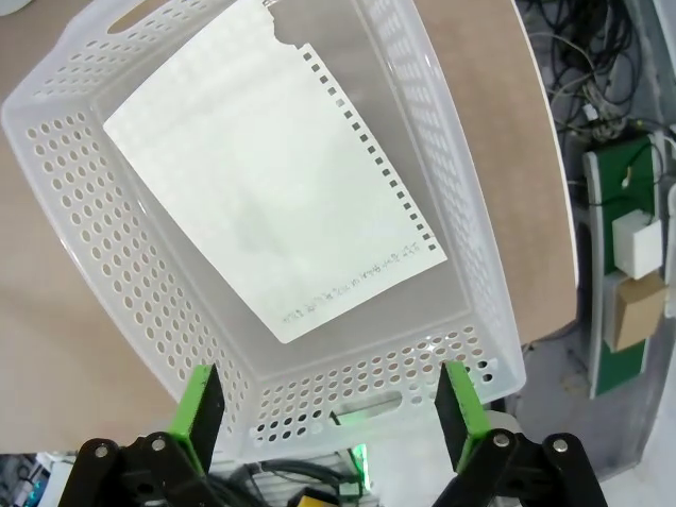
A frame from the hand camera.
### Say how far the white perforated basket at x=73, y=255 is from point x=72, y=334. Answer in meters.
roughly 0.178 meters

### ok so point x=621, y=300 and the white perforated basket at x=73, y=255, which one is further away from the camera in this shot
Looks like point x=621, y=300.

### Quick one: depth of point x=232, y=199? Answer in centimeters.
Roughly 24.3 centimeters.

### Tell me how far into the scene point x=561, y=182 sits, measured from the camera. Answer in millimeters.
I'd estimate 233 millimeters.

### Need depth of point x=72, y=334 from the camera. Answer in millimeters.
Looks like 300 millimeters.

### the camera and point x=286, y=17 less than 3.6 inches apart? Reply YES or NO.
NO.

